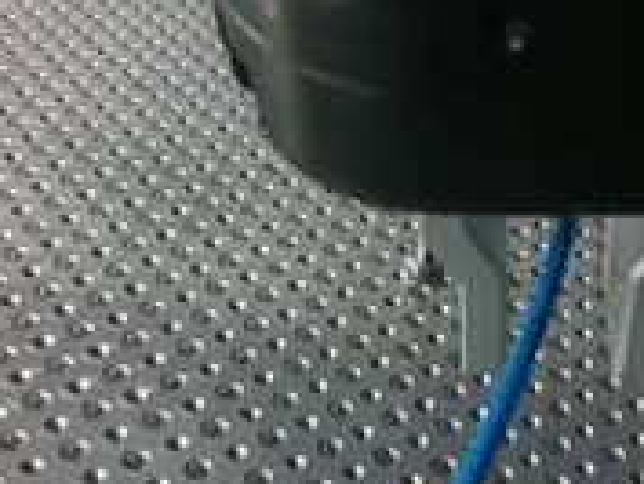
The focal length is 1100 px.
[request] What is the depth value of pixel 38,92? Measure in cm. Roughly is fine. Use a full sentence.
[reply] Looking through the camera, pixel 38,92 is about 58 centimetres away.
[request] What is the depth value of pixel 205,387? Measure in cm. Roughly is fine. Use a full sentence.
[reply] Looking through the camera, pixel 205,387 is about 40 centimetres away.
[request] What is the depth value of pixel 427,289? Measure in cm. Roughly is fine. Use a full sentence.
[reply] Looking through the camera, pixel 427,289 is about 46 centimetres away.
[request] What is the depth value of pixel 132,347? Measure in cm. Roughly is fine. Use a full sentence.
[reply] Looking through the camera, pixel 132,347 is about 42 centimetres away.
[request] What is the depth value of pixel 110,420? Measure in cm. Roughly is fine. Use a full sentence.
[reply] Looking through the camera, pixel 110,420 is about 38 centimetres away.
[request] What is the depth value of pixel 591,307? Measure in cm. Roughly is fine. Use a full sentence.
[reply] Looking through the camera, pixel 591,307 is about 46 centimetres away.
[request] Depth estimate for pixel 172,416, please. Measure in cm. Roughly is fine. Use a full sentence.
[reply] Pixel 172,416 appears at a camera distance of 39 centimetres.
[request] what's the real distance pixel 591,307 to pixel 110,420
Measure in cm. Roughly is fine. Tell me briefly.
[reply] Straight-line distance, pixel 591,307 to pixel 110,420: 20 centimetres.
